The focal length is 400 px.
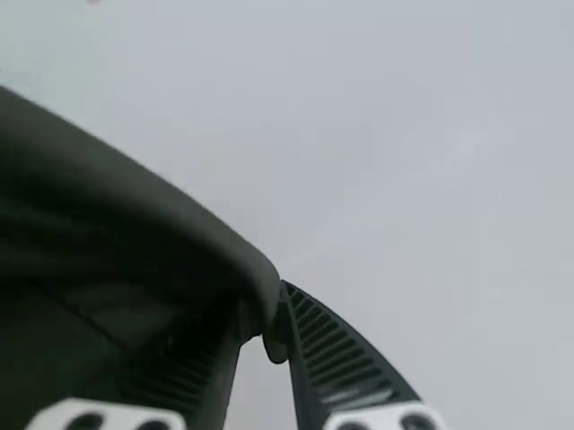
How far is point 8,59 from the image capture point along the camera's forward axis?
0.477 m

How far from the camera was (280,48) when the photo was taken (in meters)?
0.429

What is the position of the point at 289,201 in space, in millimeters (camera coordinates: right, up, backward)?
(-7, 15, -422)

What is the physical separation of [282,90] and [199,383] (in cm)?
38.1

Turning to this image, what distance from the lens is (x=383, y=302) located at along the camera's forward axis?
40.7cm

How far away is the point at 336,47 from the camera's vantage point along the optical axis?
42.1 centimetres

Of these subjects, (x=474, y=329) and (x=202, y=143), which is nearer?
(x=474, y=329)

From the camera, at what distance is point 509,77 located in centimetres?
39.7

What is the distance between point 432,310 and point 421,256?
0.177ft

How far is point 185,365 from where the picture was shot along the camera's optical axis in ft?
0.295

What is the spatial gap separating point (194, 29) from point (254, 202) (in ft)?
0.661

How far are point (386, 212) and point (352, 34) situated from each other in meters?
0.188

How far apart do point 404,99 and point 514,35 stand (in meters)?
0.121

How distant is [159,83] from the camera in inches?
17.65

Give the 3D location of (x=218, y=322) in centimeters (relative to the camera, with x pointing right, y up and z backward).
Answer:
(-2.1, -2.9, -10.9)

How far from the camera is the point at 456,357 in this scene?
0.396 metres

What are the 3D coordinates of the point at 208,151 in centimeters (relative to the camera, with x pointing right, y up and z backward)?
(-9.4, 6.9, -43.7)

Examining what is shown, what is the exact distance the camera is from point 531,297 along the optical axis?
0.390 m

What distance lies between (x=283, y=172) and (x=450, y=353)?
0.805ft
